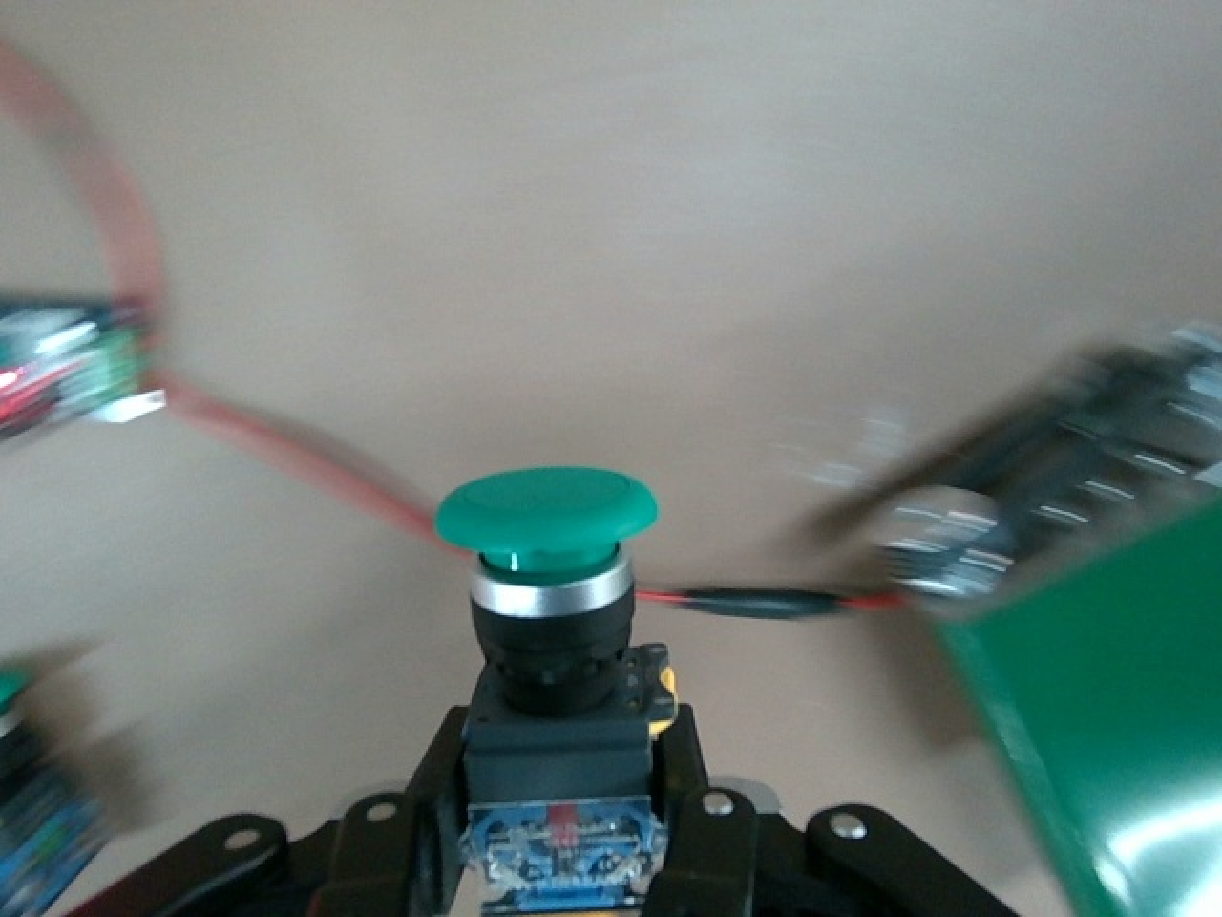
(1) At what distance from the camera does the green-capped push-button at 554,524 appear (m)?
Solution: approx. 0.126 m
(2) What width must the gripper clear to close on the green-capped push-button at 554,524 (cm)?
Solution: approx. 3.8 cm
